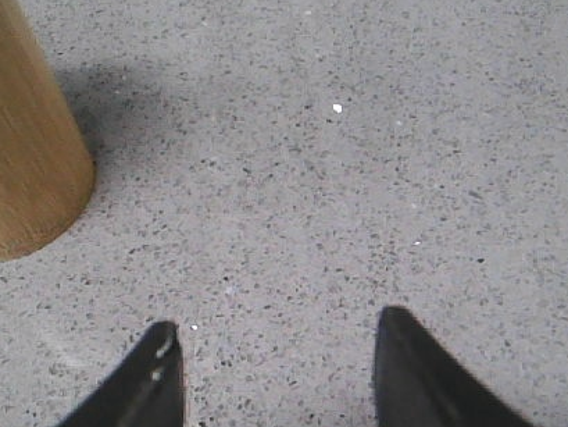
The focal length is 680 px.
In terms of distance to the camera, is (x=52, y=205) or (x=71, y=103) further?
(x=71, y=103)

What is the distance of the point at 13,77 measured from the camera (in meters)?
0.244

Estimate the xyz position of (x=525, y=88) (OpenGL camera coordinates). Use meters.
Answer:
(0.121, 0.063, -0.342)

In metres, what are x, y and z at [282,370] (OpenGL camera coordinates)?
(-0.001, -0.061, -0.271)

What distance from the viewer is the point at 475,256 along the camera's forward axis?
0.293m

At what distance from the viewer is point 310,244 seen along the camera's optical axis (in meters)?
0.301

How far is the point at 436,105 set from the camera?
0.340 m

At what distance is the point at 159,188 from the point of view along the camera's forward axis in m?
0.322

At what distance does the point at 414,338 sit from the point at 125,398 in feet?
0.138

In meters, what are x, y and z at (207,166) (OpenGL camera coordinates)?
(-0.037, 0.023, -0.328)

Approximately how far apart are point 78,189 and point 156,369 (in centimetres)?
22.9

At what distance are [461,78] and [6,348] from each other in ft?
0.814

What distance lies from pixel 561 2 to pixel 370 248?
7.50 inches

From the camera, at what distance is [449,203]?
1.011 ft

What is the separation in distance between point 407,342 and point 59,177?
22.4 centimetres

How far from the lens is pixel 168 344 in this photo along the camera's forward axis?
10.2cm

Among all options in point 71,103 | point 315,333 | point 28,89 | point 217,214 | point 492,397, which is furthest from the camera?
point 71,103

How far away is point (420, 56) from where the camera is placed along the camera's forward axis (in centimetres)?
36.0

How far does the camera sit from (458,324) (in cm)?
27.7

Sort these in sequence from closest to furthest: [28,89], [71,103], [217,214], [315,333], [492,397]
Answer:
1. [492,397]
2. [28,89]
3. [315,333]
4. [217,214]
5. [71,103]

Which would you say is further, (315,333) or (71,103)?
(71,103)

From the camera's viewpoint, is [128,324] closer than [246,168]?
Yes
